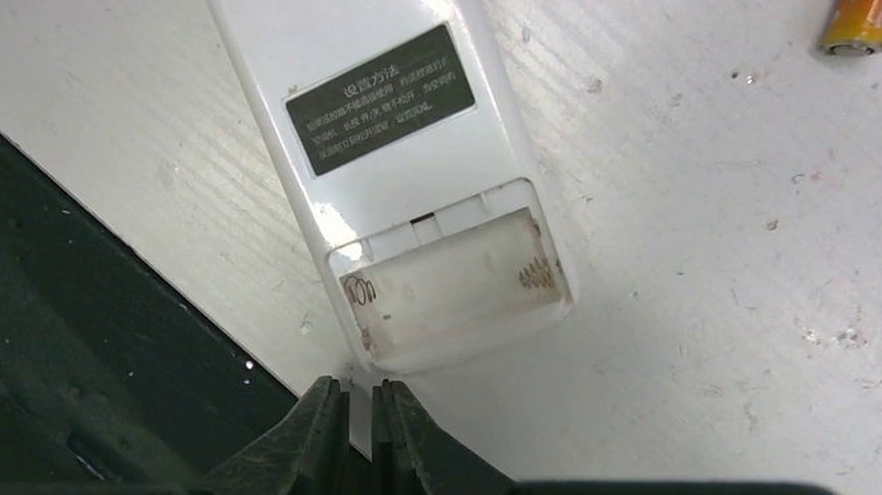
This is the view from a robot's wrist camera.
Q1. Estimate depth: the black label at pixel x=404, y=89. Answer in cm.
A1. 11.9

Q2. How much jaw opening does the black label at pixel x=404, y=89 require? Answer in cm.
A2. 1.7

